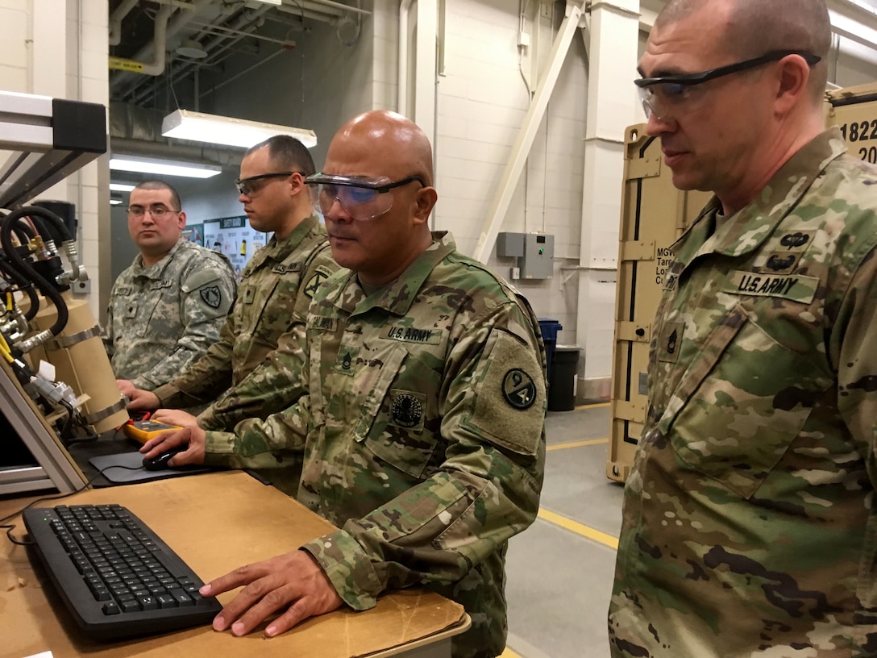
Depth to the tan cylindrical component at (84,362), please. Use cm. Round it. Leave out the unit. 154
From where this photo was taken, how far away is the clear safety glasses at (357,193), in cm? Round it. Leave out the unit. 127
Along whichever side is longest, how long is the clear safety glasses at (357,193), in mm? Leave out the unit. 172
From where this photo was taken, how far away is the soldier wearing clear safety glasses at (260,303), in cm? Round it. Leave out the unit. 185
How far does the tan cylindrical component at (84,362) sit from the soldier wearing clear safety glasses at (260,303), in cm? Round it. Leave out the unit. 41
